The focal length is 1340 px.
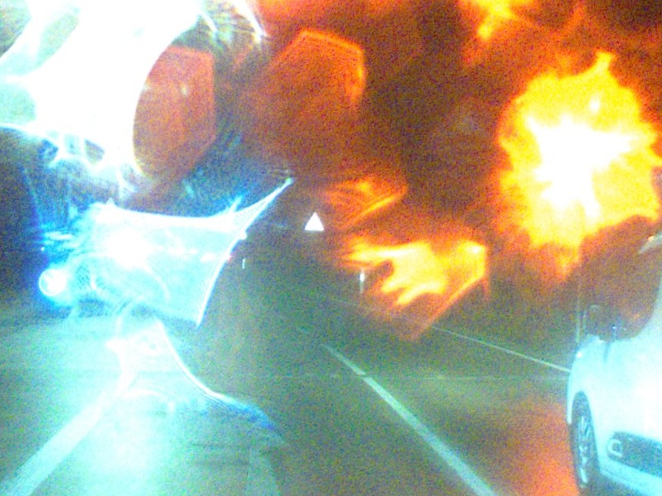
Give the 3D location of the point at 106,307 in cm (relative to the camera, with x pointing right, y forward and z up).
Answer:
(-557, 3311, -141)

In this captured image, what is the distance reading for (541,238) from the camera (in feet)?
89.3

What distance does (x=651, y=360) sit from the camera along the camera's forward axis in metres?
7.64

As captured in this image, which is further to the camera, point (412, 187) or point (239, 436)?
point (412, 187)

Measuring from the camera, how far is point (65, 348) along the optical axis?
32858mm

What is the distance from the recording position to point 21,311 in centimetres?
3270

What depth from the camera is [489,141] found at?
45793mm

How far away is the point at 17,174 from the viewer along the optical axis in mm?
32694

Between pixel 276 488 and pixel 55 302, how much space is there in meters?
24.8

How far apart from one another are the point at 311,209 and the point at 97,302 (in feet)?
89.8

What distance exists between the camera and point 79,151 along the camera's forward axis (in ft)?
133

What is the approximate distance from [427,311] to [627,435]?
84.7 feet

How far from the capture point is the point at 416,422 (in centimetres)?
1287

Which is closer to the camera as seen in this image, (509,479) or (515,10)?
(509,479)

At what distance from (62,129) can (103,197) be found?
8030mm

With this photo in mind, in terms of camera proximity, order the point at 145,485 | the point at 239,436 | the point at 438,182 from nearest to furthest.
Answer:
the point at 145,485, the point at 239,436, the point at 438,182

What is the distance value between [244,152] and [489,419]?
155 ft

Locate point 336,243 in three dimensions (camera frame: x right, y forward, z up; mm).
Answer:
(240, 59863, 192)

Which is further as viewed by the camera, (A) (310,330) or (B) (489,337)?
(A) (310,330)

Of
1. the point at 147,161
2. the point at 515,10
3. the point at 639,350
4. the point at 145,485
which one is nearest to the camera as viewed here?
the point at 639,350

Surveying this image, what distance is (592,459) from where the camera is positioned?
341 inches

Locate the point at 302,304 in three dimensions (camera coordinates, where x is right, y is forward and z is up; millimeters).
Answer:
(-1247, 59890, -2412)

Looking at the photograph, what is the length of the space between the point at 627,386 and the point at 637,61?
23418mm
